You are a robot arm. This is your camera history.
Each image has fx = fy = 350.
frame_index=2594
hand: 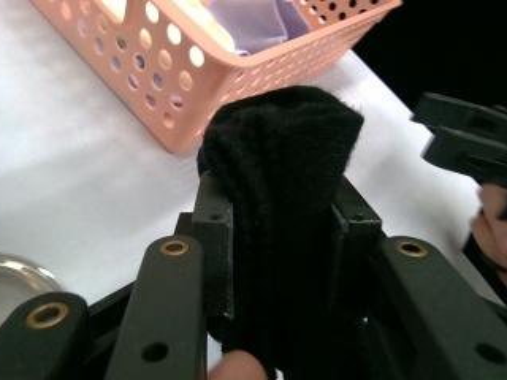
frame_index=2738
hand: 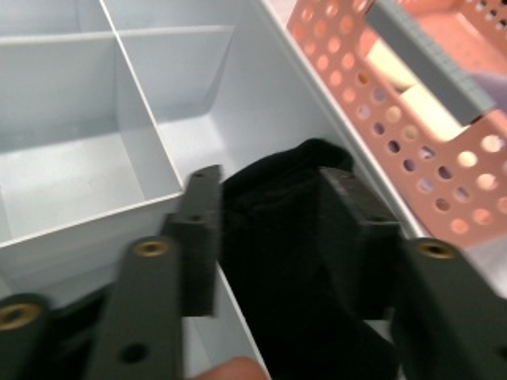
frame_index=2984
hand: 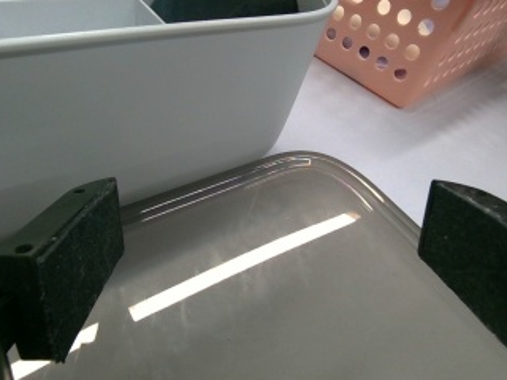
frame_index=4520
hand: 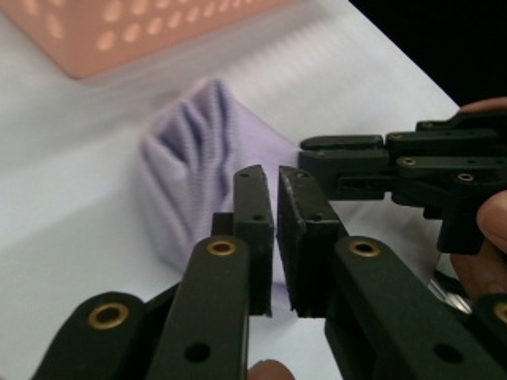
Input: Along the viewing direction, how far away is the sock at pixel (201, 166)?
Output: roughly 14.8 centimetres
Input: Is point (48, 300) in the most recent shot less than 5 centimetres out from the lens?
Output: no
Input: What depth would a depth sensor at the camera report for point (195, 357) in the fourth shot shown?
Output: roughly 5.0 centimetres
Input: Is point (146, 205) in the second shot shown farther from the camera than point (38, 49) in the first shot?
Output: no
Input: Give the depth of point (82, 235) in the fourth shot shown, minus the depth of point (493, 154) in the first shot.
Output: -8.3 centimetres
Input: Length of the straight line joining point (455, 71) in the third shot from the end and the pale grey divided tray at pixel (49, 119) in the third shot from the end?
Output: roughly 20.1 centimetres
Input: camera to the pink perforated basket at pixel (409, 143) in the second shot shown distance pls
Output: roughly 21.2 centimetres
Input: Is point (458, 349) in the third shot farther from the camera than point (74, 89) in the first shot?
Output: no
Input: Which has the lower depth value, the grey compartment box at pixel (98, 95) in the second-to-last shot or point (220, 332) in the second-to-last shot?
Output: the grey compartment box at pixel (98, 95) in the second-to-last shot
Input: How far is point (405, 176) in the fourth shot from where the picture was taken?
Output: roughly 14.9 centimetres
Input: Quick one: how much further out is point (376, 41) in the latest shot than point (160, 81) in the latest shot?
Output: roughly 16.3 centimetres
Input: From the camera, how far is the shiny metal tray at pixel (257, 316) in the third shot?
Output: roughly 12.4 centimetres
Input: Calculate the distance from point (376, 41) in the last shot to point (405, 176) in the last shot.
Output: roughly 24.9 centimetres
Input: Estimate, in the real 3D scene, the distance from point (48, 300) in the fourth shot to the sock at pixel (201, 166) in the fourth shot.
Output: roughly 7.5 centimetres
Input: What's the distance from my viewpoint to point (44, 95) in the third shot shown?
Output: roughly 8.4 centimetres
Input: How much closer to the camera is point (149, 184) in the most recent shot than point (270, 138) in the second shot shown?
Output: 2.5 centimetres
